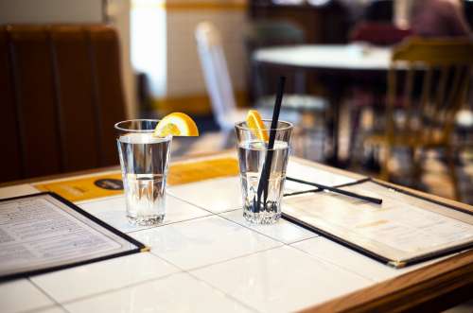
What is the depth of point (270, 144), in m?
1.060
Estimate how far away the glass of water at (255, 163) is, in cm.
107.2
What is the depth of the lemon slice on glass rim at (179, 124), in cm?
108.4
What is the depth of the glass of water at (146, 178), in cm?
106.2
